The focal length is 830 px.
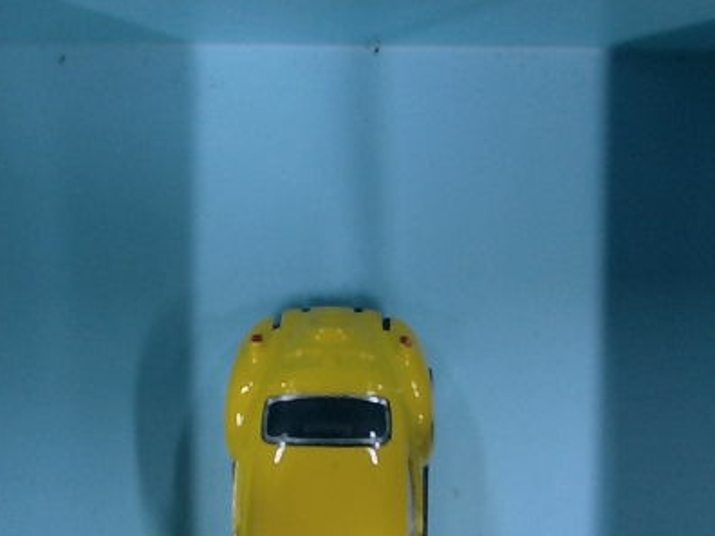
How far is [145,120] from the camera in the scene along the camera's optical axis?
0.643ft

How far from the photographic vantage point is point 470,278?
0.201m

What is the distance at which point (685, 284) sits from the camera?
202 mm

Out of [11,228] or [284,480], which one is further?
[11,228]

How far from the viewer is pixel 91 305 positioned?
0.199 m

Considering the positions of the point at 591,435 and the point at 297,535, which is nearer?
the point at 297,535

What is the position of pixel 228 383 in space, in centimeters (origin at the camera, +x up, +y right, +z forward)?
(-2.8, -3.1, 20.1)

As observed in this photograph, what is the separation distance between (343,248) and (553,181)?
52 mm

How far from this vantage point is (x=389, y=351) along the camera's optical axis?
184 millimetres

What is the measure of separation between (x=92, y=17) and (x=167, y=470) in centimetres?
10.6

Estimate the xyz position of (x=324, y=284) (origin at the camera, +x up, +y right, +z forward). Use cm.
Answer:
(-0.4, -0.8, 20.0)

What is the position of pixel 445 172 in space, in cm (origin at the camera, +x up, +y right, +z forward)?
(2.3, 2.1, 19.9)

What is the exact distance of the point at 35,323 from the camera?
19.8 centimetres

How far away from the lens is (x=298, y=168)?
0.198m

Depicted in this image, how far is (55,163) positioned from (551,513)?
14.7 cm

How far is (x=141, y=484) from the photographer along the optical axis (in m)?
0.202

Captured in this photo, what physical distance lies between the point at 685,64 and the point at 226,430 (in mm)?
135

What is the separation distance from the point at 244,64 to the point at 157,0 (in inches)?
1.27

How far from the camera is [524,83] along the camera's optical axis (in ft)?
0.650

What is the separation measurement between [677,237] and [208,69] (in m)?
0.118
